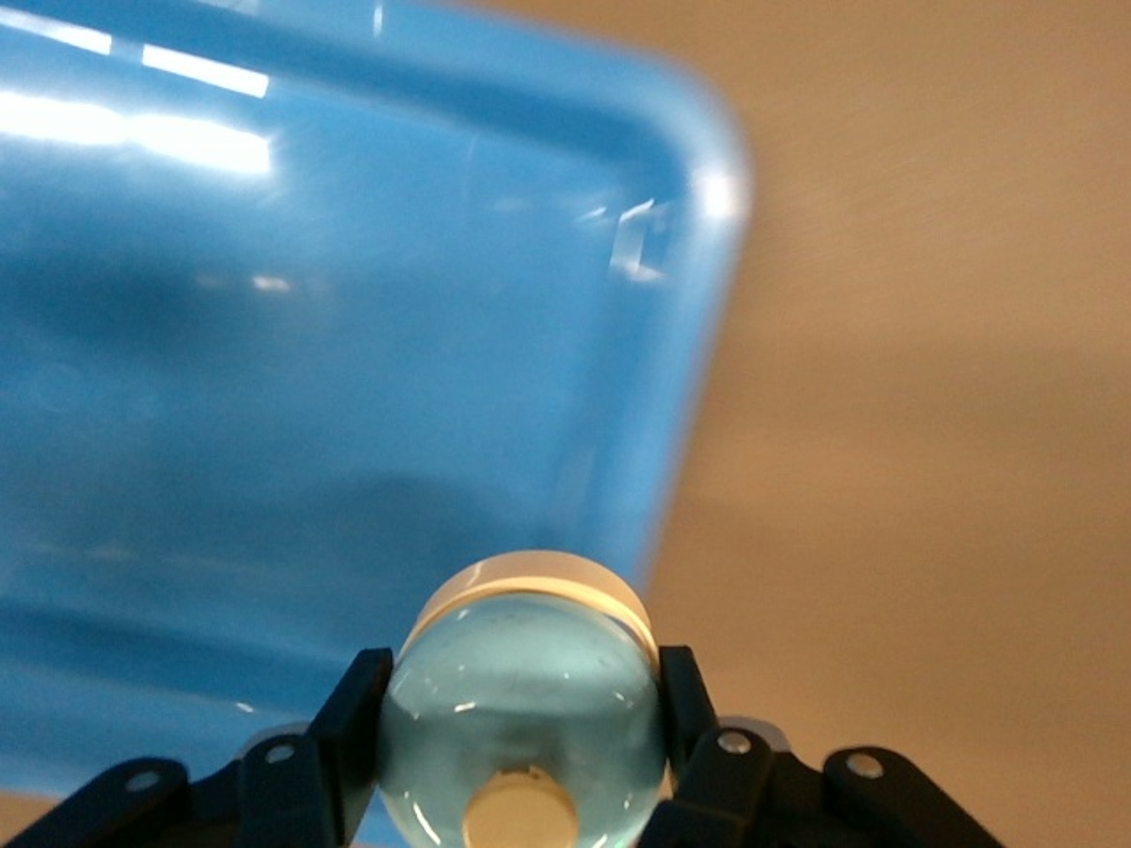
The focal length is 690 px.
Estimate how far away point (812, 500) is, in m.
0.240
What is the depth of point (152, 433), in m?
0.222
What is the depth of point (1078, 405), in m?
0.234
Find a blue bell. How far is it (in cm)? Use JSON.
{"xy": [525, 698], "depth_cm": 12.1}
